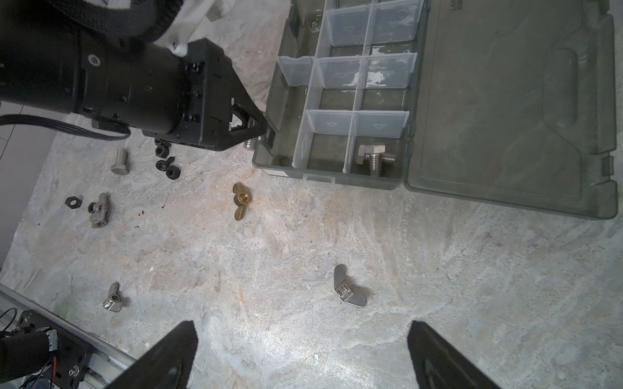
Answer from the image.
In this photo, is the gripper on the right or the left side of the smoky-grey organizer box at (479, 84)?
A: right
B: left
-> B
which way should the gripper go, right or left, to line up with the lid?
A: right
B: left
-> A
